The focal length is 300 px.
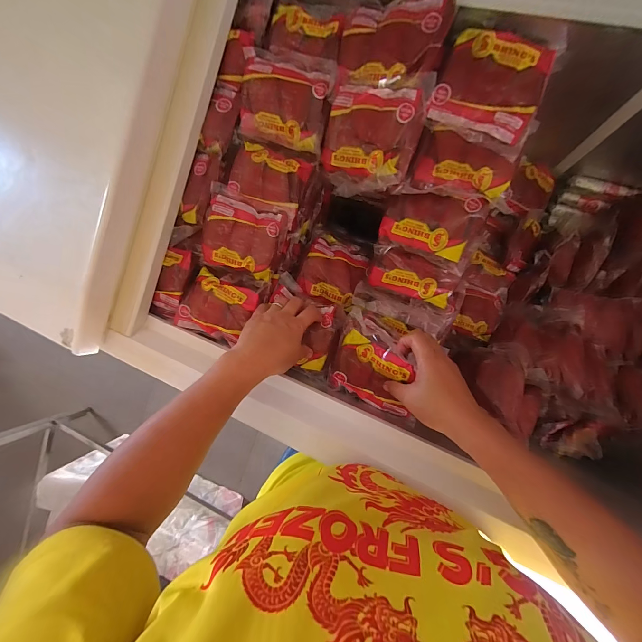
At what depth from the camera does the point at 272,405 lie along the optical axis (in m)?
0.403

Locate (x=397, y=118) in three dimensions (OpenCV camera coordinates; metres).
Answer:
(0.097, -0.256, 0.376)

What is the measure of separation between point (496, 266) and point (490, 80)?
306mm

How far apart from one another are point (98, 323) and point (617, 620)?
25.03 inches

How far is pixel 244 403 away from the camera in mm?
395

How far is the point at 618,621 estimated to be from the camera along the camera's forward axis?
0.230 m

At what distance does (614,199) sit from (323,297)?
1.863 ft

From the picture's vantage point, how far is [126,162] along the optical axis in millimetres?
382

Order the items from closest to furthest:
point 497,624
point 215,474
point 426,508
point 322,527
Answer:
point 497,624
point 322,527
point 426,508
point 215,474

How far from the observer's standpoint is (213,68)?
0.410m

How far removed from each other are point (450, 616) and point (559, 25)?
0.560 metres

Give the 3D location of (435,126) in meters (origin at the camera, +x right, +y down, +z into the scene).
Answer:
(0.152, -0.258, 0.393)

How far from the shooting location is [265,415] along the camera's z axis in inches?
15.62

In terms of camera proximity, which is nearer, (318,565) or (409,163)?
(318,565)

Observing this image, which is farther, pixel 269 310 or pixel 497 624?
pixel 269 310

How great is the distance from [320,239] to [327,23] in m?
0.287

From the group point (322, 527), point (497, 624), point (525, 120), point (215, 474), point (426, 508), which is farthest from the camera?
point (215, 474)

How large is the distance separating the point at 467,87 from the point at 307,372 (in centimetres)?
43.1

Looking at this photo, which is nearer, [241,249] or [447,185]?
[447,185]

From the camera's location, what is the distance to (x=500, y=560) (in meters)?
0.190

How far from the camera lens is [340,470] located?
31.9cm

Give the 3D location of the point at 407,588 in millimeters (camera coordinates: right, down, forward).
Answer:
(49, 151, 167)

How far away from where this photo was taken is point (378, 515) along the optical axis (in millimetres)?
231
